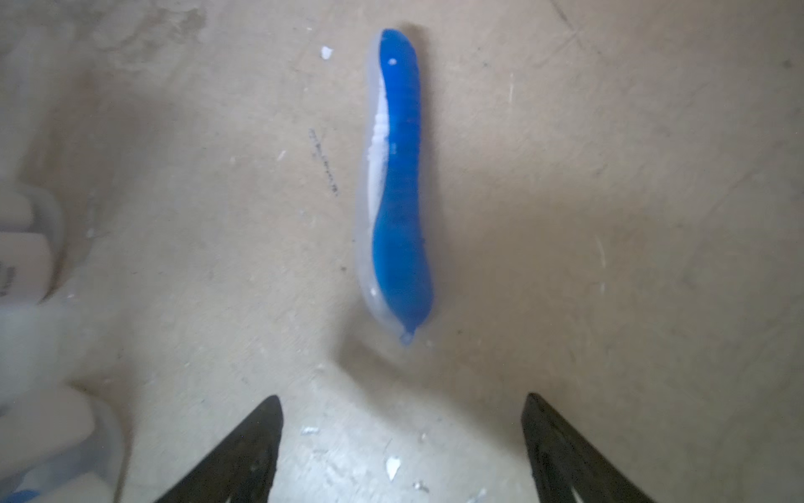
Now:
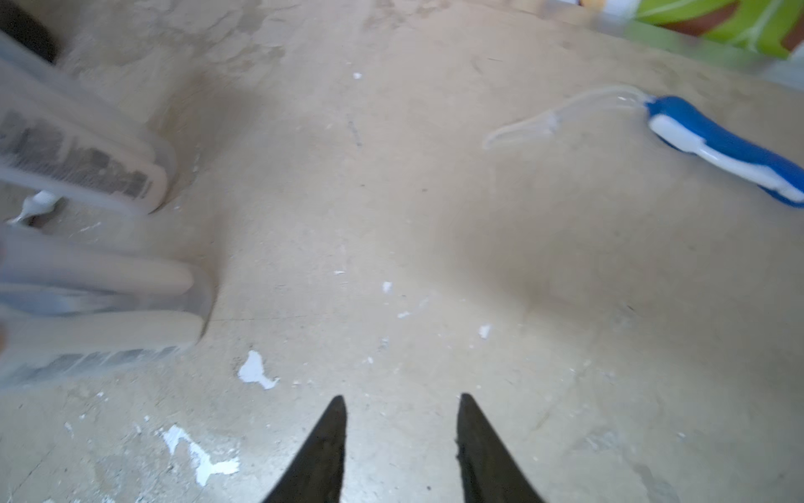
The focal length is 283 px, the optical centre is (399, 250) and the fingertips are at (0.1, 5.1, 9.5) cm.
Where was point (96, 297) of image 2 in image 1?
out of view
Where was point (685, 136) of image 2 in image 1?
out of view
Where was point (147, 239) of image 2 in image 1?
[38, 344]
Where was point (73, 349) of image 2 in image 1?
out of view
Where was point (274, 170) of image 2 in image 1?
[199, 238]
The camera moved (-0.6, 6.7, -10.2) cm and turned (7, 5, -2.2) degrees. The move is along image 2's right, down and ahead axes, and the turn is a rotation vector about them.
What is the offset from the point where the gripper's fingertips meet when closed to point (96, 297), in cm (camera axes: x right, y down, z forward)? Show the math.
Match in image 1: out of view, so can't triangulate
Depth by eye ≈ 14.5 cm
Right of the camera = (x - centre x) · depth / focal length = (96 - 399) · 14.5 / 283 = -15.5 cm
Down from the camera = (y - centre y) · depth / focal length = (297 - 250) · 14.5 / 283 = 2.4 cm
Offset = (right, down, depth) - fingertips = (-15.5, 2.4, 14.5) - (0.1, 5.1, 9.5) = (-15.6, -2.7, 5.0) cm
Is that point where the fingertips would close? no
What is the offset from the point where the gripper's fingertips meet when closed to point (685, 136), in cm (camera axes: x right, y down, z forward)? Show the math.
Match in image 1: out of view, so can't triangulate
Depth by eye ≈ 18.1 cm
Right of the camera ≈ 18.3 cm
Down from the camera ≈ -6.8 cm
Offset = (right, down, depth) - fingertips = (18.3, -6.8, 18.1) - (0.1, 5.1, 9.5) = (18.2, -11.9, 8.6) cm
Is that point where the fingertips would close? no
